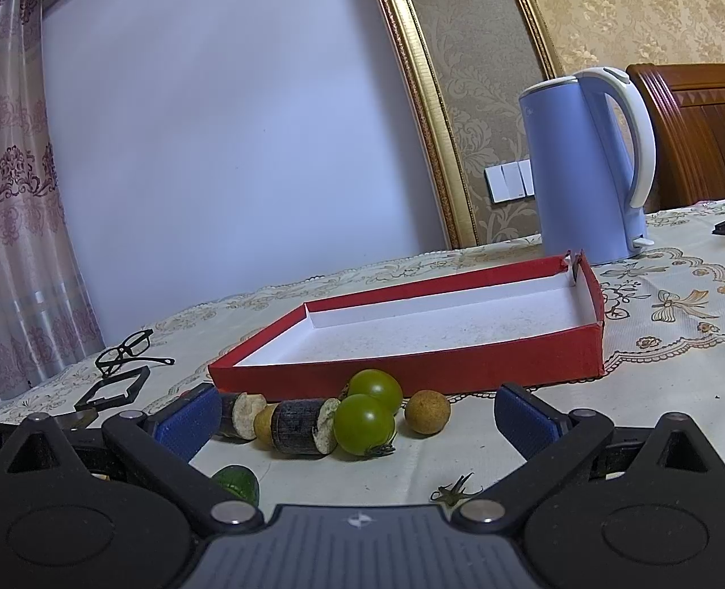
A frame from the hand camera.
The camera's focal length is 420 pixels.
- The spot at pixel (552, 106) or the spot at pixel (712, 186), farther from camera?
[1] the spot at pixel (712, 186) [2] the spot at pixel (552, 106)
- 1
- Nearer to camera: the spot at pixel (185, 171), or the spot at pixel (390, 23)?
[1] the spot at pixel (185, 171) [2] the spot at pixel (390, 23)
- 2
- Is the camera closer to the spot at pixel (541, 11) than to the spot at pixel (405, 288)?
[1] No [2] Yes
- 1
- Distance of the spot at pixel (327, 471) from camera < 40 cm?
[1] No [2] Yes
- 2
